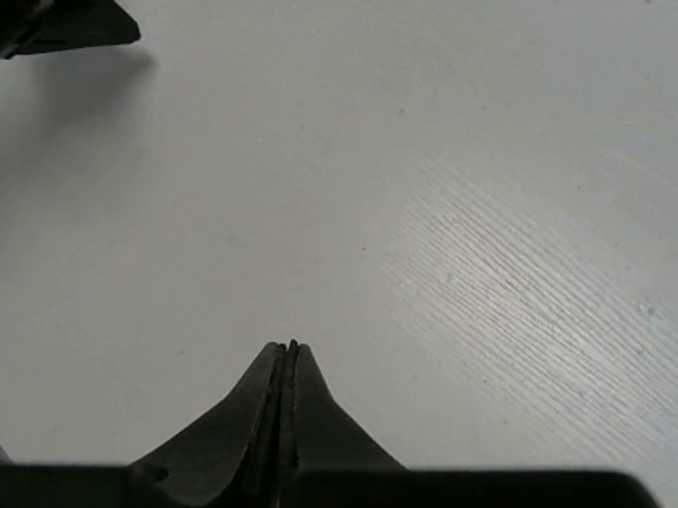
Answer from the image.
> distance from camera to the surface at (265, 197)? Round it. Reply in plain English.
The surface at (265, 197) is at a depth of 41 cm.
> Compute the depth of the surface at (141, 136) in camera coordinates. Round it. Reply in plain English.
In camera coordinates, the surface at (141, 136) has a depth of 45 cm.
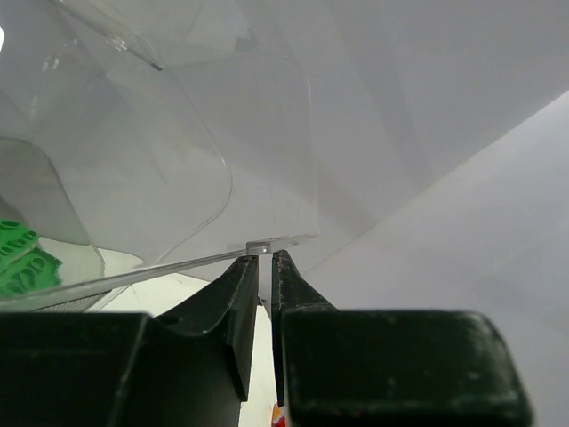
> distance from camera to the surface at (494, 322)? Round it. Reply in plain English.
The surface at (494, 322) is at a depth of 75 cm.
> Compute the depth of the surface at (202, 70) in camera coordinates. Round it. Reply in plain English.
In camera coordinates, the surface at (202, 70) has a depth of 43 cm.
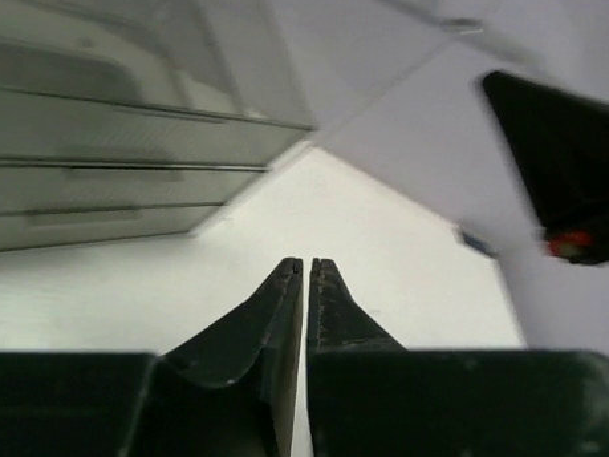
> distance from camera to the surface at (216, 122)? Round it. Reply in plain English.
The surface at (216, 122) is at a depth of 30 cm.
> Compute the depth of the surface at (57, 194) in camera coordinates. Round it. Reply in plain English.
In camera coordinates, the surface at (57, 194) has a depth of 30 cm.
